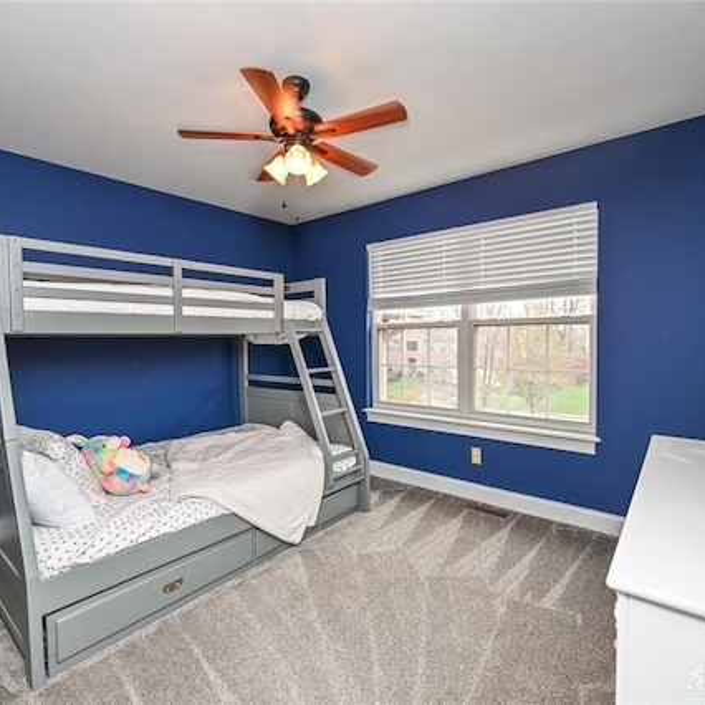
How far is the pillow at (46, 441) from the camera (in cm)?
211.1
